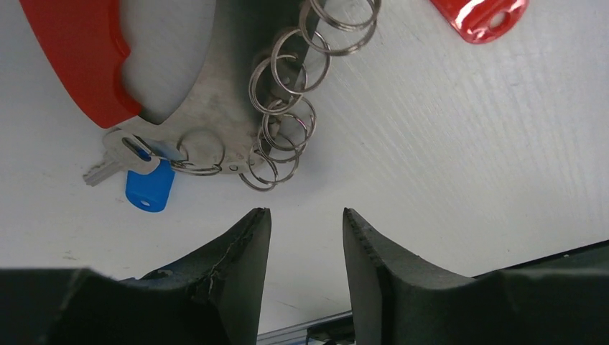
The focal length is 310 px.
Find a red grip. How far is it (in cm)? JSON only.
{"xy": [75, 25], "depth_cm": 10.1}
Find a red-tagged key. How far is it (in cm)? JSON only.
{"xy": [480, 18], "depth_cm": 10.4}
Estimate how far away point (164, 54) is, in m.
0.111
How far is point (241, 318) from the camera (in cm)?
8.8
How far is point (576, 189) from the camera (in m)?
0.189
